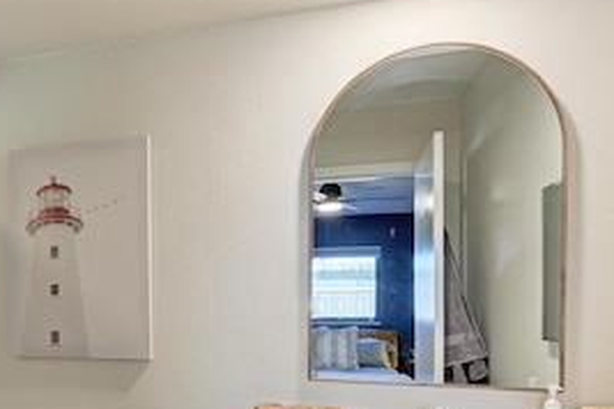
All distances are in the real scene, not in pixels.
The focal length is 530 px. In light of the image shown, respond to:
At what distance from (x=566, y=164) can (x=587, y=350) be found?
18.2 inches

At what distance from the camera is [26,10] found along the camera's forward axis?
56.5 inches

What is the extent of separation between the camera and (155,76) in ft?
5.46

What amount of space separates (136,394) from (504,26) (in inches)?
55.2

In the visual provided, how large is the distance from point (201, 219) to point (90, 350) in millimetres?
537

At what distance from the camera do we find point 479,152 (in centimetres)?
162

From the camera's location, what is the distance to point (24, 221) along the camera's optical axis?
5.19 ft

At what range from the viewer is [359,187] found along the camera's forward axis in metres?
1.59

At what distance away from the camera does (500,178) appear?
5.27ft

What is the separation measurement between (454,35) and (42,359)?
150cm

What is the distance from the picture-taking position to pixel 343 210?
158 cm

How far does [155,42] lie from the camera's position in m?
1.68

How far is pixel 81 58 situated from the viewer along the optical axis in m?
1.68

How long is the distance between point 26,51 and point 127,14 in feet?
1.33

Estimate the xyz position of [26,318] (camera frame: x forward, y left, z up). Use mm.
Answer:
(1525, 912, -359)

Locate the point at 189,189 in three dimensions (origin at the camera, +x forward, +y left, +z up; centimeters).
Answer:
(160, 37, 4)

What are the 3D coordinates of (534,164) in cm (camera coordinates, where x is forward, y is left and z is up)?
(160, -53, 7)

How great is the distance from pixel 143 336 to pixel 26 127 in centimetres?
81
